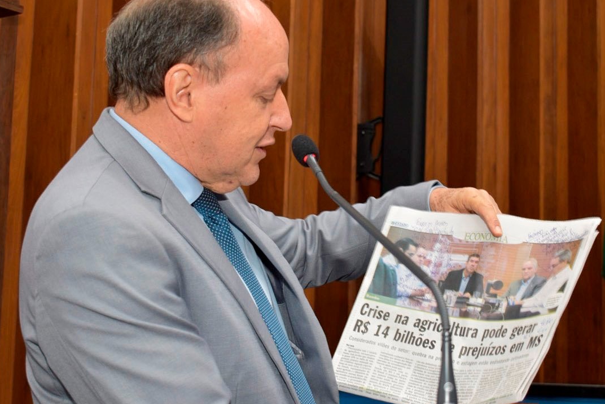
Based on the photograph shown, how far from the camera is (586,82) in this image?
3375 mm

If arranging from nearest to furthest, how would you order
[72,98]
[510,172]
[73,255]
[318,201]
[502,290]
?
[73,255] → [502,290] → [72,98] → [318,201] → [510,172]

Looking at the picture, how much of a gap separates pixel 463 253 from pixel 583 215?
240 cm

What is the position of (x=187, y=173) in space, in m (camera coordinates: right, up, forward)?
(-0.19, 0.05, 1.20)

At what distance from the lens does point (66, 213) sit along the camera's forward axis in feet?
3.16

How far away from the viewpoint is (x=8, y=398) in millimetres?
1932

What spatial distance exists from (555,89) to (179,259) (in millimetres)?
2785

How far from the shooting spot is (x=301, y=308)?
134 cm

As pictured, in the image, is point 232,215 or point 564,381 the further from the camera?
point 564,381

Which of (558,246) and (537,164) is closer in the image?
(558,246)

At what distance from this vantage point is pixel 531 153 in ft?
11.0

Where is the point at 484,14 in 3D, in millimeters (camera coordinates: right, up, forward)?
(833, 858, 3300)

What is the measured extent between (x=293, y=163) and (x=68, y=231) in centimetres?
180

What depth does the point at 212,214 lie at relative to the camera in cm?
125

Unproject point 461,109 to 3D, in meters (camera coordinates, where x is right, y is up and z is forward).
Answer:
(0.73, 0.42, 3.30)

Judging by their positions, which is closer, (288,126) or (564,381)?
(288,126)

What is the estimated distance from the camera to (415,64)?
8.32 ft

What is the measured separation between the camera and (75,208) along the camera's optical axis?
0.97 meters

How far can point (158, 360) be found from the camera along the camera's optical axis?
916 millimetres

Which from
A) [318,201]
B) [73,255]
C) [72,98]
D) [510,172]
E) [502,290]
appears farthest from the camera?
[510,172]

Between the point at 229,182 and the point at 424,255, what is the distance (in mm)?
355

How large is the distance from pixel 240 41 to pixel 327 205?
70.8 inches

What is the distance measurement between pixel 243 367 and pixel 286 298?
31cm
